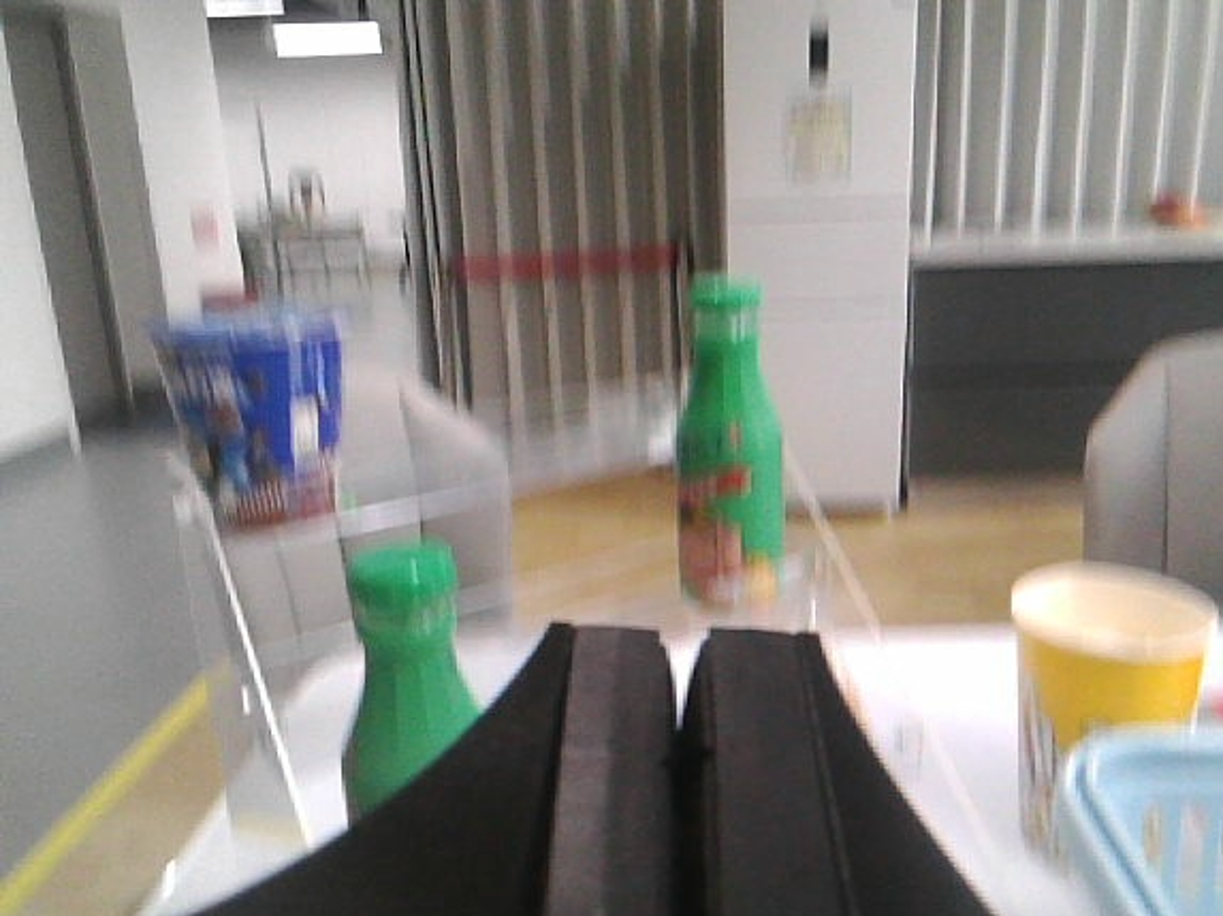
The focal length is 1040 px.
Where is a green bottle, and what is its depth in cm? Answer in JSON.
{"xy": [728, 425], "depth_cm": 59.5}
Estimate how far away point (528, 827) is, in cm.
7.8
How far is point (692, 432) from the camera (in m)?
0.607
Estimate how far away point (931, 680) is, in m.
0.937
